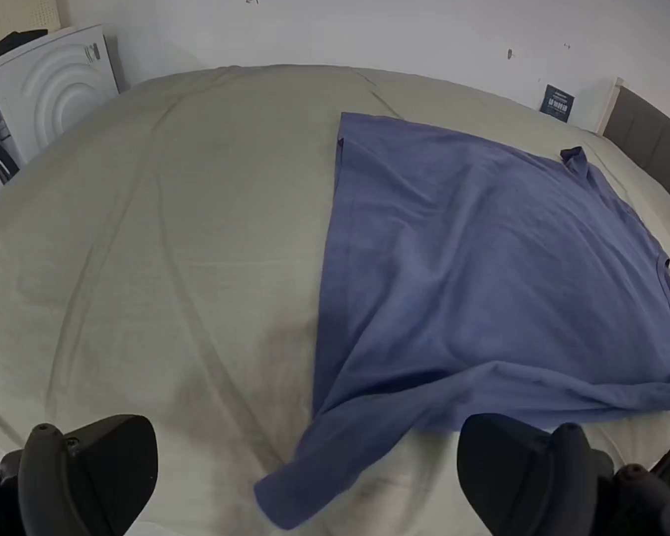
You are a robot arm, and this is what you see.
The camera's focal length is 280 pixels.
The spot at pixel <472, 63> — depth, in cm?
around 85.6 centimeters
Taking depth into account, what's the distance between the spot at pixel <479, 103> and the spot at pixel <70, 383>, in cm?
around 101.7 centimeters
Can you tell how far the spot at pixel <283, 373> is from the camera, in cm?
around 18.9 centimeters
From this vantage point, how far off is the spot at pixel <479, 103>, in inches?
around 26.6 inches
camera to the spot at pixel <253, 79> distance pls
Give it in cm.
around 64.8 centimeters
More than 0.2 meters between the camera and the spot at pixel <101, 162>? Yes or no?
yes
